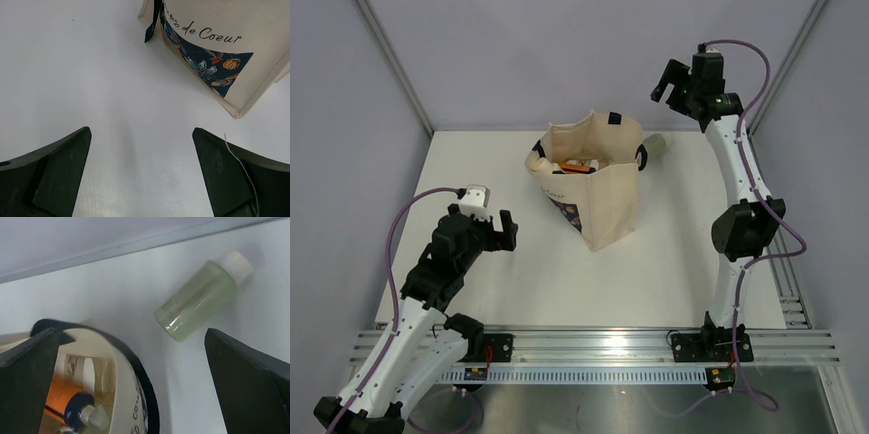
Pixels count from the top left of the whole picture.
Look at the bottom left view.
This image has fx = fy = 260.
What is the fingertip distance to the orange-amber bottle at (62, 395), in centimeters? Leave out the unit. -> 30.2
